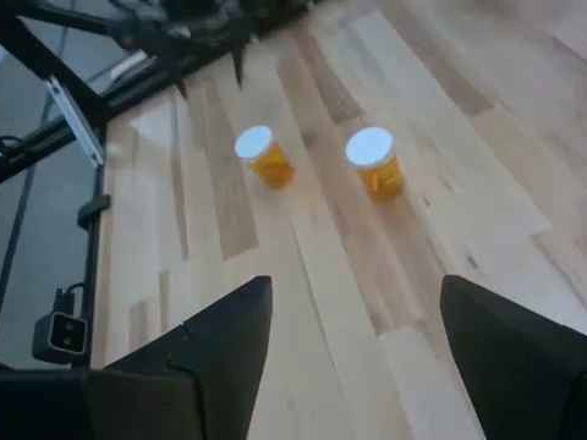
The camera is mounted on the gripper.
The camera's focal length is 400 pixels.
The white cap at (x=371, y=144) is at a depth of 36.8cm.
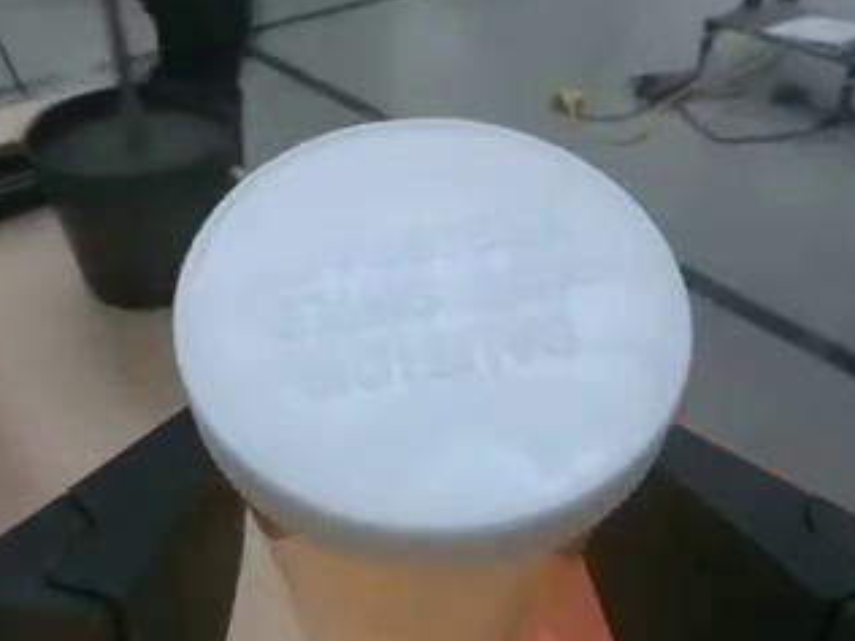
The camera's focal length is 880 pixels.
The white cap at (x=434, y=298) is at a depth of 7.6cm.
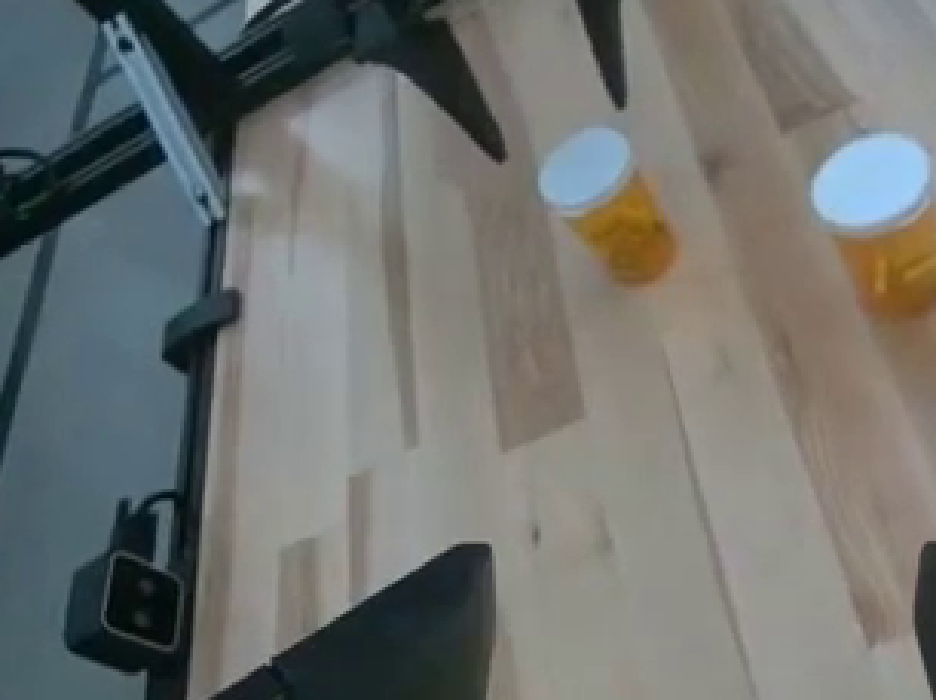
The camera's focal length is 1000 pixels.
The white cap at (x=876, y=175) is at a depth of 37.1cm.
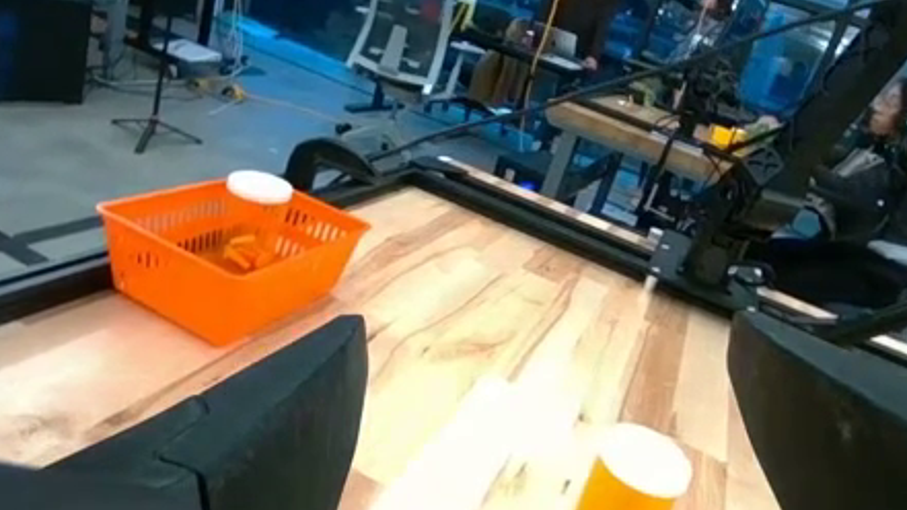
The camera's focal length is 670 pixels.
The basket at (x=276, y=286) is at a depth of 40.8cm.
